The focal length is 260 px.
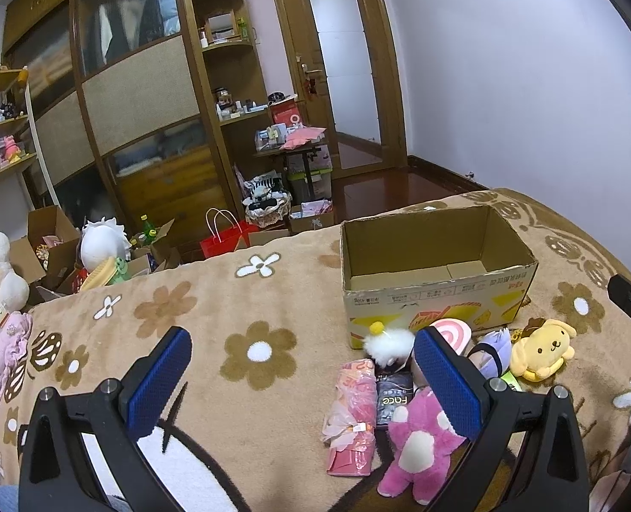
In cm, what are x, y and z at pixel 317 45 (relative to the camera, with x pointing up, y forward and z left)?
(161.0, 153.7, -3.8)

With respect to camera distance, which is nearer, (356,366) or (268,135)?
(356,366)

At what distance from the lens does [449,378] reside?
0.250 ft

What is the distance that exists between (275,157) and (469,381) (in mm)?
1592

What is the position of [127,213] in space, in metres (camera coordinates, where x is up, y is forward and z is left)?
(0.260, 1.296, 1.147)

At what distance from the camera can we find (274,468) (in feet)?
0.701

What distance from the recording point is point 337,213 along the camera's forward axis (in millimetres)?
1702

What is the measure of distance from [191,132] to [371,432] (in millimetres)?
1530

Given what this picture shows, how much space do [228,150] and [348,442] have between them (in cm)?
159.9

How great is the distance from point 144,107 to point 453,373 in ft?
5.071

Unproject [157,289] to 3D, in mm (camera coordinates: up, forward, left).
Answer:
(-77, 510, 352)

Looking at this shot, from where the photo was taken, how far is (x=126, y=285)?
1.758 ft

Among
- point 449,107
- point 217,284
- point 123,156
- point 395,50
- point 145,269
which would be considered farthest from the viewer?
point 395,50

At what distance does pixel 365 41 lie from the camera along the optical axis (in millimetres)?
1609

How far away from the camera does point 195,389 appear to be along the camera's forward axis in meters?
0.307

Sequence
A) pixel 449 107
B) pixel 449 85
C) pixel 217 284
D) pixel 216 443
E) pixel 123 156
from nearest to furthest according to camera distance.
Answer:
1. pixel 216 443
2. pixel 217 284
3. pixel 123 156
4. pixel 449 85
5. pixel 449 107

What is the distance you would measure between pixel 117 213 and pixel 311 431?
1.614 metres

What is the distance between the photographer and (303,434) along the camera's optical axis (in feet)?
0.804

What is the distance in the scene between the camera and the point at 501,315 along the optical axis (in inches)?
11.18

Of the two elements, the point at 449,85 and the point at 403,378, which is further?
the point at 449,85

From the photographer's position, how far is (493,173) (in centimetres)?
135.9

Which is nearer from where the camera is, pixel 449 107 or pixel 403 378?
pixel 403 378

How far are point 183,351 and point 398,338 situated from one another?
24.0 centimetres
